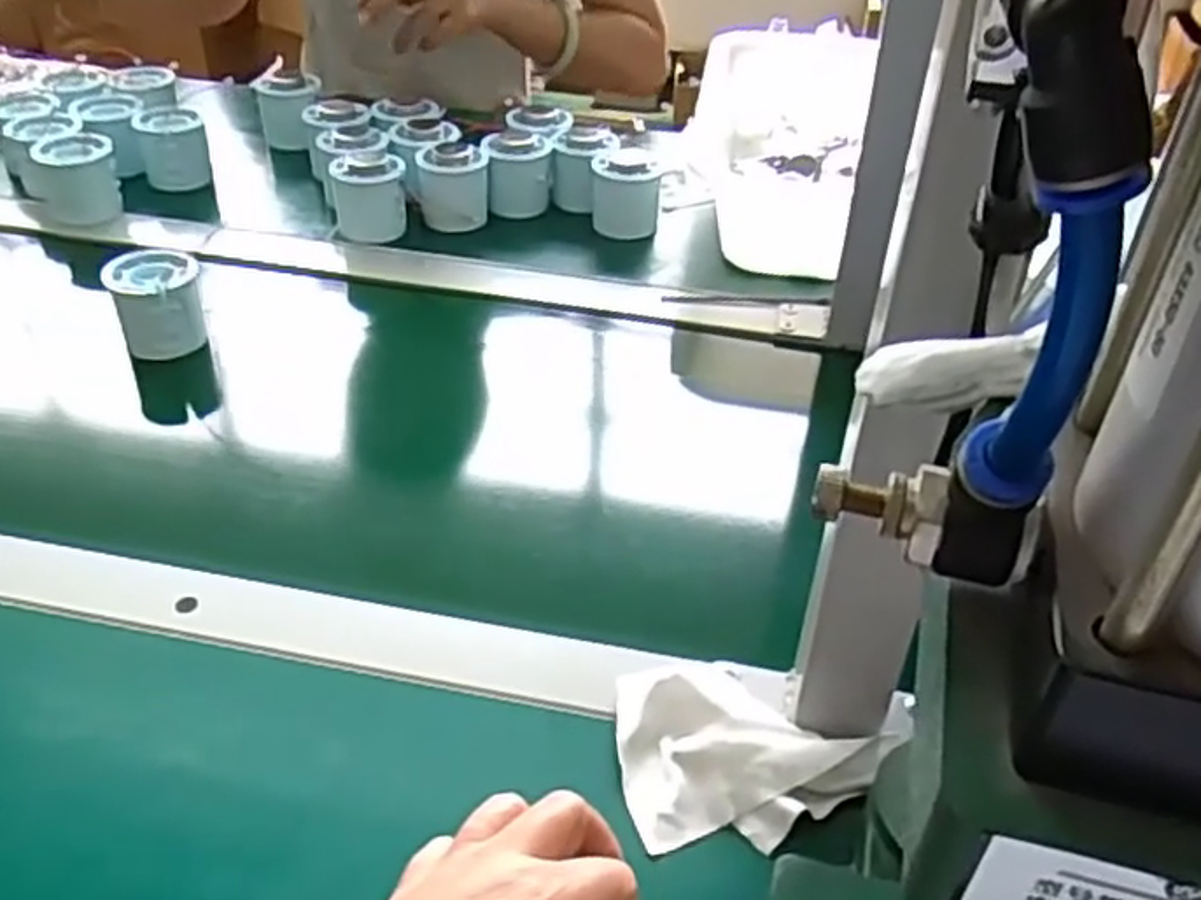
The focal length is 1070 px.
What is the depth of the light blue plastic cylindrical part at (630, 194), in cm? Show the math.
Endpoints: (625, 148), (625, 241)
True size ~ 7.4 cm
Size in the image = 241 - 148 = 93 px
Depth = focal length * true size / size in the image = 1070 * 7.4 / 93 = 85.1 cm
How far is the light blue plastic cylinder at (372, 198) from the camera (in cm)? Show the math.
Endpoints: (367, 152), (367, 244)
True size ~ 7.1 cm
Size in the image = 244 - 152 = 92 px
Depth = focal length * true size / size in the image = 1070 * 7.1 / 92 = 82.6 cm
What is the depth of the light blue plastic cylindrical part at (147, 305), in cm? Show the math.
Endpoints: (153, 249), (153, 361)
True size ~ 7.2 cm
Size in the image = 361 - 249 = 112 px
Depth = focal length * true size / size in the image = 1070 * 7.2 / 112 = 68.8 cm
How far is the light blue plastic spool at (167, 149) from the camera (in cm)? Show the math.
Endpoints: (171, 106), (171, 193)
True size ~ 7.2 cm
Size in the image = 193 - 106 = 87 px
Depth = focal length * true size / size in the image = 1070 * 7.2 / 87 = 88.6 cm
